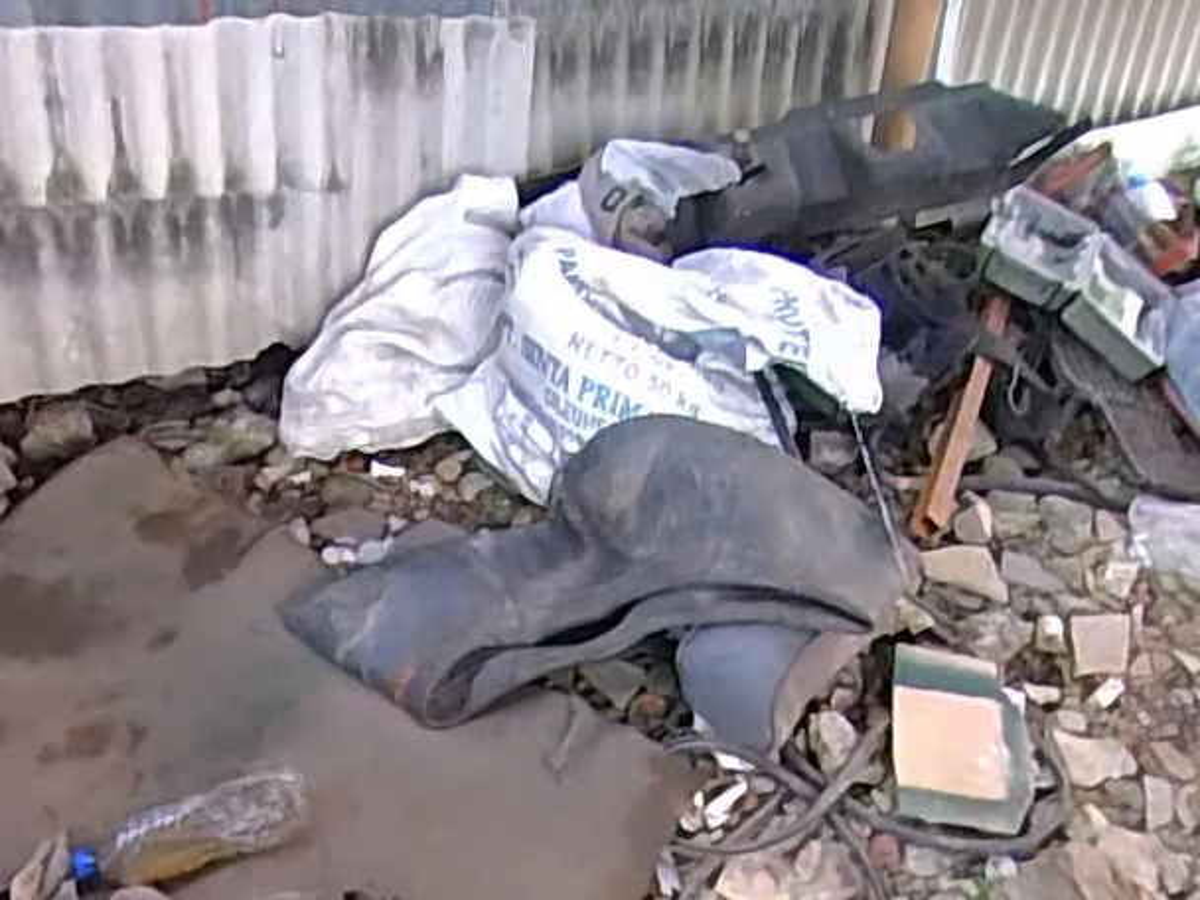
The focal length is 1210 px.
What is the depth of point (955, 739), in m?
1.381
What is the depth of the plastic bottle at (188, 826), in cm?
121.5
